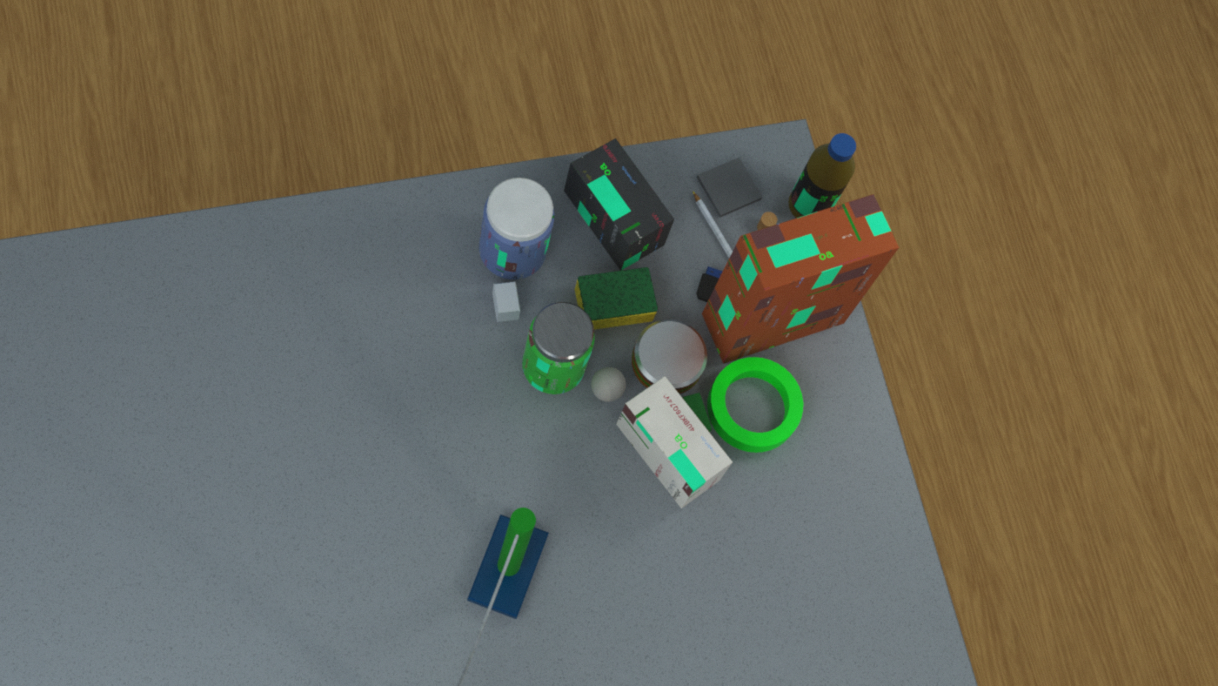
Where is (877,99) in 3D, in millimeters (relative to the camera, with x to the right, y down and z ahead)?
(481, -436, 2886)

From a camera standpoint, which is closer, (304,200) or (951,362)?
(304,200)

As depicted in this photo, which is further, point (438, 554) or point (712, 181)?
point (712, 181)

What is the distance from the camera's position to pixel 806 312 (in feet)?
5.984

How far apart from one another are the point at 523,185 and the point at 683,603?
500 mm

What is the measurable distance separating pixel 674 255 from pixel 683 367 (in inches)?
6.31

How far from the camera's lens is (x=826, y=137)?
2.845 m

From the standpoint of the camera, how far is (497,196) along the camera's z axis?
1802 mm

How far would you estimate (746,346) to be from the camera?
186.6 centimetres

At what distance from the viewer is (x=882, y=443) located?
1.887 m

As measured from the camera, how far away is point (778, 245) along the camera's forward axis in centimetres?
170.9

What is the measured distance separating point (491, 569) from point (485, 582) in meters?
0.016

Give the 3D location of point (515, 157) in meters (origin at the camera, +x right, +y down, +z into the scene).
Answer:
(-0.160, -0.318, 2.751)

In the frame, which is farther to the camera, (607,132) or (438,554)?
(607,132)

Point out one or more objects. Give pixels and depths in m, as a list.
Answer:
- pencil (712, 225): 1.951 m

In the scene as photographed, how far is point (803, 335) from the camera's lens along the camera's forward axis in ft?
6.283

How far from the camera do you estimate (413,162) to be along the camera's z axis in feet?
8.931

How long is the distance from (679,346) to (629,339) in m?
0.067
